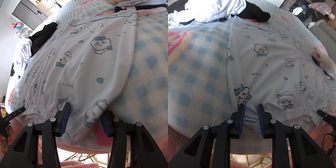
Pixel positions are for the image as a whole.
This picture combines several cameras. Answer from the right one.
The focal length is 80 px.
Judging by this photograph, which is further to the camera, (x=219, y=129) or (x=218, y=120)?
(x=218, y=120)

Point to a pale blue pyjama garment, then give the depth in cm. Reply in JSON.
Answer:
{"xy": [265, 67], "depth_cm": 14.2}

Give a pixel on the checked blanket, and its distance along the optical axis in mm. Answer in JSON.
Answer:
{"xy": [194, 72], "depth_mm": 84}

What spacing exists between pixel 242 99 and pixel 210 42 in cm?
11.1

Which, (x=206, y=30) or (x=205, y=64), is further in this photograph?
(x=206, y=30)

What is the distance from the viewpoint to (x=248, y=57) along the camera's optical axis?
0.449 ft

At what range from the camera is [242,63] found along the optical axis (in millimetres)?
127

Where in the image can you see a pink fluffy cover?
[168, 129]

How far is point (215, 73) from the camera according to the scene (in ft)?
0.330

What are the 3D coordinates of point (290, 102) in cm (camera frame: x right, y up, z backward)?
(7.2, -3.4, -13.2)

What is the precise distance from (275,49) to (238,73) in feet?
0.387

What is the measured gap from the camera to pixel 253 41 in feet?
0.527

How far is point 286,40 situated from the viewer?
252 mm

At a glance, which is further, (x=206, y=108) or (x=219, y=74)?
(x=219, y=74)

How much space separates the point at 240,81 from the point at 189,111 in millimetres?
82

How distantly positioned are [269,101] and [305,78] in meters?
0.145

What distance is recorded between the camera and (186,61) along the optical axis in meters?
0.080

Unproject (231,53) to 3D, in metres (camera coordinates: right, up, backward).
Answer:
(-0.035, 0.051, -0.124)

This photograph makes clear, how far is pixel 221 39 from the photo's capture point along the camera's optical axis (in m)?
0.127

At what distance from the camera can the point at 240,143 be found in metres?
0.084
